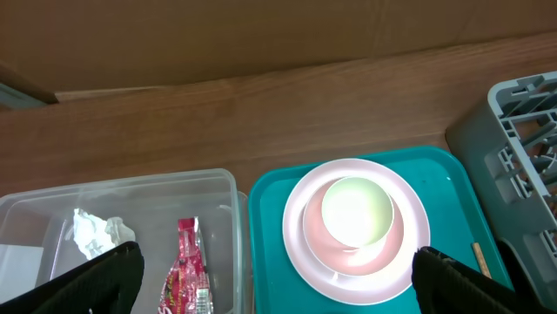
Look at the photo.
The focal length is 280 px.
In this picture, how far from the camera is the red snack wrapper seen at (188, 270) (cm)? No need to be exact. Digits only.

36

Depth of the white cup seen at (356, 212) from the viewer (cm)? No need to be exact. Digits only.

30

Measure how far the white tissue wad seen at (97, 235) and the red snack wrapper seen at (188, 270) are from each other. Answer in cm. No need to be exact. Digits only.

13

